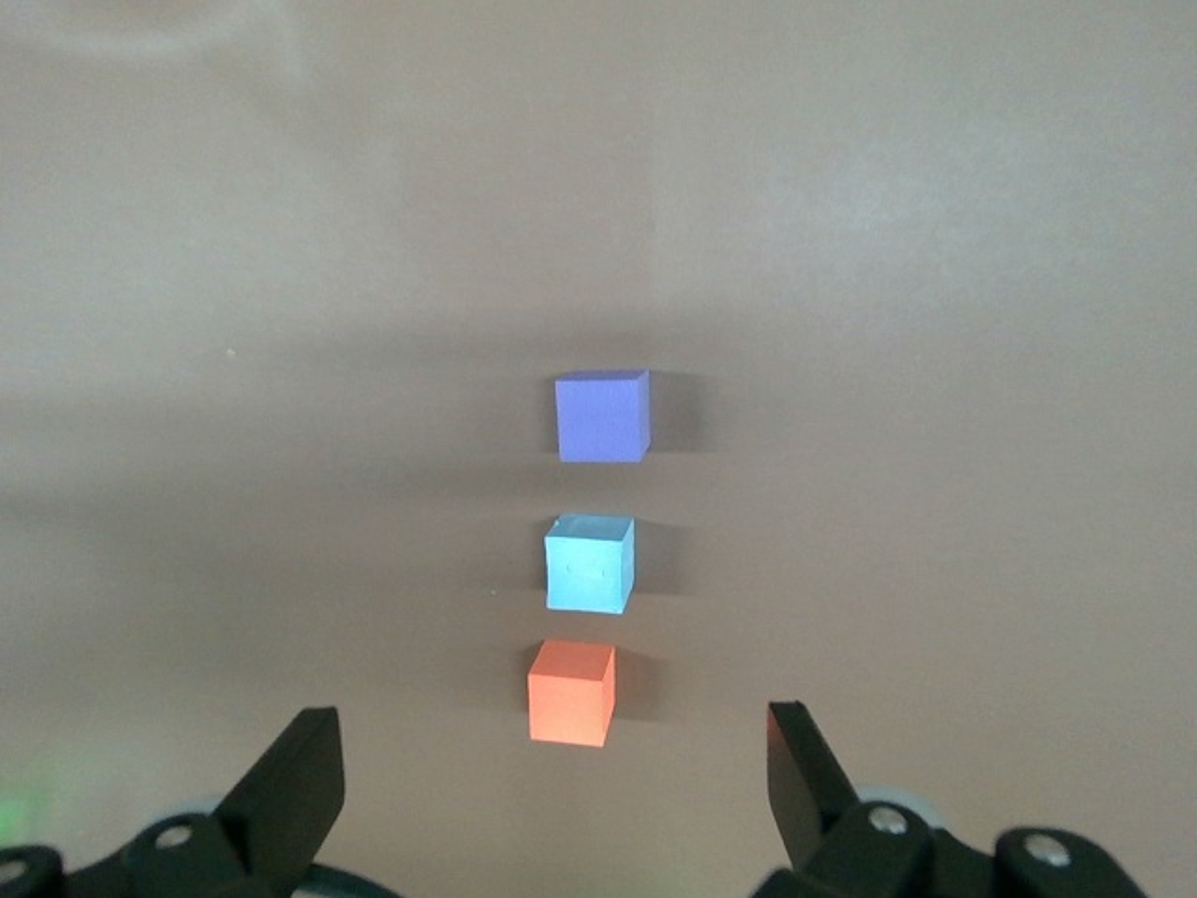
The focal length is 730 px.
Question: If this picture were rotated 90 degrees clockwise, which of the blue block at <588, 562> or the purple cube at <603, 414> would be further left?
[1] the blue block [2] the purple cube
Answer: [1]

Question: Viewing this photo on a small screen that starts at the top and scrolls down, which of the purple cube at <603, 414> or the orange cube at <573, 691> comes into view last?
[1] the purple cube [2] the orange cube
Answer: [2]

